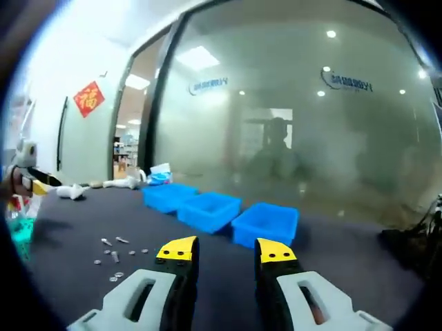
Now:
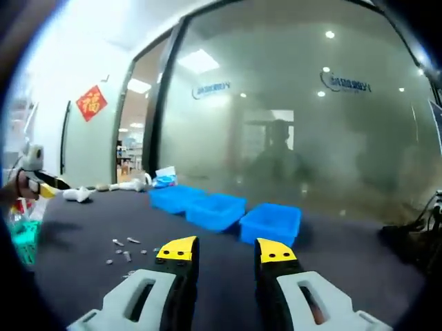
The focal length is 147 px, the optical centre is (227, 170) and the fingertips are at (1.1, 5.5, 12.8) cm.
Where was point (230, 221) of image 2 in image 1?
[223, 222]
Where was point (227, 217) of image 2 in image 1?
[220, 218]
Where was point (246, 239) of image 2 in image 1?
[240, 241]
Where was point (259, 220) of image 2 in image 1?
[254, 221]
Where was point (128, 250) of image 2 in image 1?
[116, 250]
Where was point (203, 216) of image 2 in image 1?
[195, 216]
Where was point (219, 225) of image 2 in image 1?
[212, 226]
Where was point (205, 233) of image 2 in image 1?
[199, 233]
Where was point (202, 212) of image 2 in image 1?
[195, 212]
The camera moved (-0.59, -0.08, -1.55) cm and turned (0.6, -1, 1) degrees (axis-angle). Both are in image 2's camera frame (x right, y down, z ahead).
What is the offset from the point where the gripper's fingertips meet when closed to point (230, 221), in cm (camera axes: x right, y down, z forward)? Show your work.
In image 1: (223, 222)
Lens distortion: small
Without the rotation = (223, 222) rotated by (-0.6, 1, -1) degrees = (226, 224)
Parallax in x = 226 - 230 = -4 px, too small to triangulate
Depth by eye ≈ 35.8 cm
Right of the camera ≈ 0.6 cm
Down from the camera ≈ 13.2 cm
From the fingertips = (right, down, depth) - fingertips = (0.6, 13.2, 35.8) - (1.1, 5.5, 12.8) = (-0.5, 7.7, 23.0) cm
Is that point where the fingertips would close? no
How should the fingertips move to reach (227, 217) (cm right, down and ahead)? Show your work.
In image 1: (220, 218)
Lens distortion: small
Without the rotation = (220, 218) rotated by (-0.6, 1, -1) degrees = (223, 220)
Parallax in x = 223 - 227 = -4 px, too small to triangulate
Depth by eye ≈ 33.9 cm
Right of the camera ≈ -0.1 cm
Down from the camera ≈ 11.4 cm
From the fingertips = (right, down, depth) - fingertips = (-0.1, 11.4, 33.9) - (1.1, 5.5, 12.8) = (-1.2, 5.9, 21.1) cm
Is that point where the fingertips would close? no
